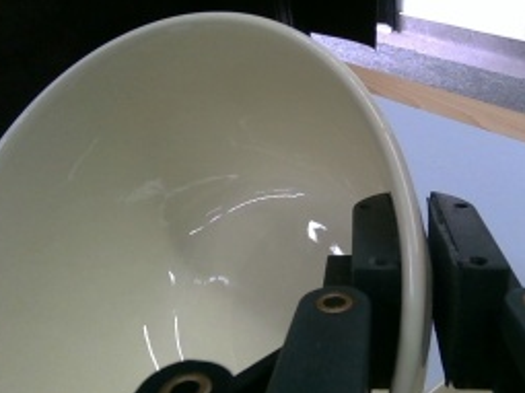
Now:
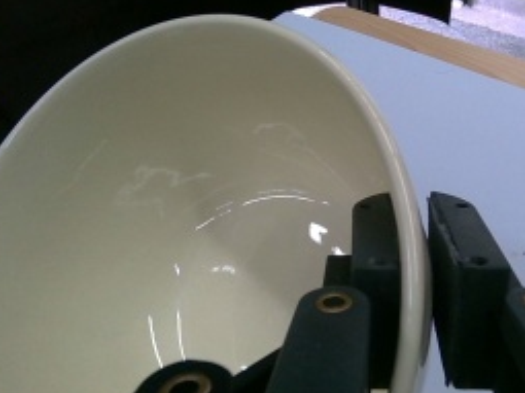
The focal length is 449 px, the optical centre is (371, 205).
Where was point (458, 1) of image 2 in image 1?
[387, 26]
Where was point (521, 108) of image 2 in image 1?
[389, 115]
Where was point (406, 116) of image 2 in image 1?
hidden
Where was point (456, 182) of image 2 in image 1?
hidden
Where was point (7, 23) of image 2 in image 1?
out of view
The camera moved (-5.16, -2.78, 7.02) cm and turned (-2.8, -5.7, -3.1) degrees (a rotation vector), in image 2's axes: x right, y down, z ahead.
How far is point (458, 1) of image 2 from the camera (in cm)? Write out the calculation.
Same point in image 1: (387, 26)
Lens distortion: small
Corrected for the turn = (387, 26) rotated by (2.8, 5.7, 3.1) degrees = (443, 1)
Parallax in x = 443 - 458 = -15 px
Pixels from centre = 443 - 371 = 72 px
Depth = (focal length * move right - pixels from centre * move ahead) / parallax = (449 * (-5.16) - 72 * 7.02) / (-15) = (-2316.84 - 505.44) / (-15) = -2822.28 / (-15) = 188.2 cm
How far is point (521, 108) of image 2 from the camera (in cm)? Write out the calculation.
Same point in image 1: (389, 115)
Lens distortion: small
Corrected for the turn = (389, 115) rotated by (2.8, 5.7, 3.1) degrees = (440, 93)
Parallax in x = 440 - 521 = -81 px
Pixels from centre = 440 - 371 = 69 px
Depth = (focal length * move right - pixels from centre * move ahead) / parallax = (449 * (-5.16) - 69 * 7.02) / (-81) = (-2316.84 - 484.38) / (-81) = -2801.22 / (-81) = 34.6 cm
